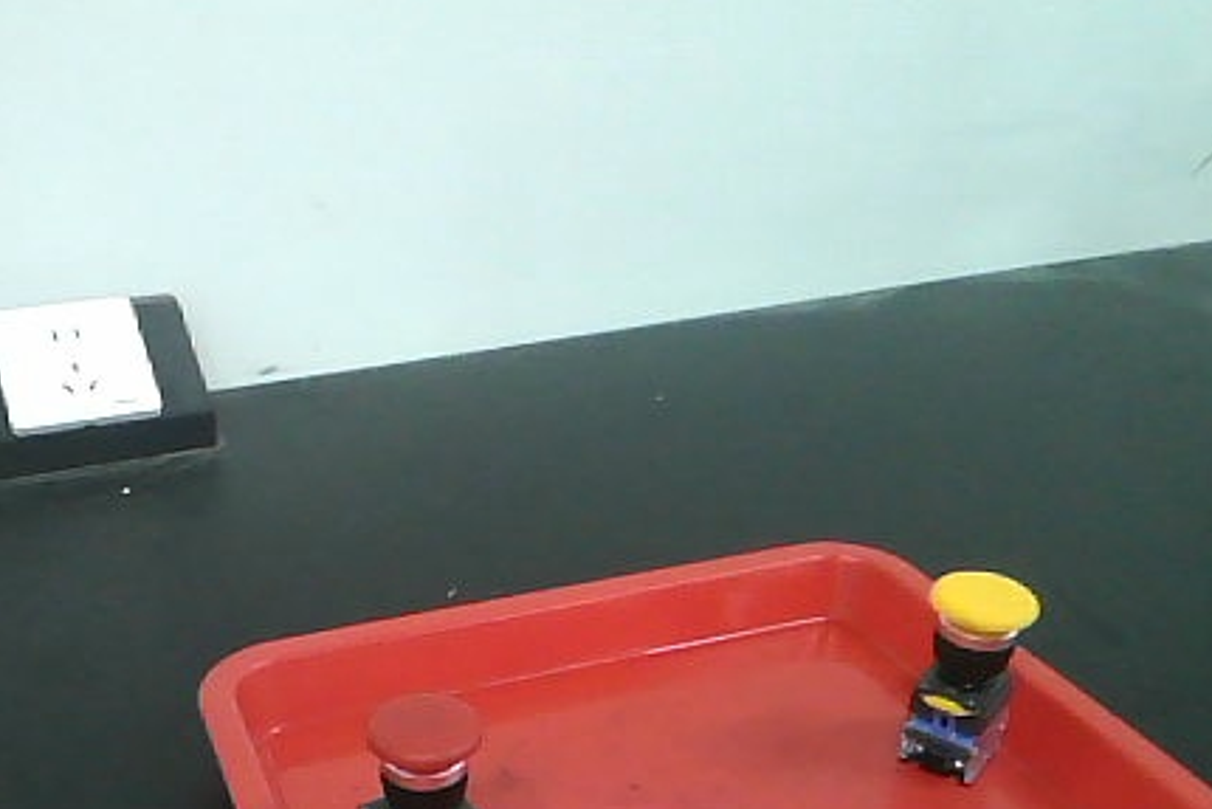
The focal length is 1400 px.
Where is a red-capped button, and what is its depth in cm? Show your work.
Position in the image: (424, 731)
Edges: (367, 734), (480, 734)
Size in the image = 480 - 367 = 113 px
Actual size ≈ 3.7 cm
Depth = focal length × actual size / size in the image = 1400 × 3.7 / 113 = 45.8 cm
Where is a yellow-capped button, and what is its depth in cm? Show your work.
Position in the image: (987, 604)
Edges: (931, 603), (1038, 603)
Size in the image = 1038 - 931 = 107 px
Actual size ≈ 4.0 cm
Depth = focal length × actual size / size in the image = 1400 × 4.0 / 107 = 52.3 cm
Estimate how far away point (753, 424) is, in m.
0.875
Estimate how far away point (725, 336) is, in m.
1.009
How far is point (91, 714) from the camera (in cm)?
60.1
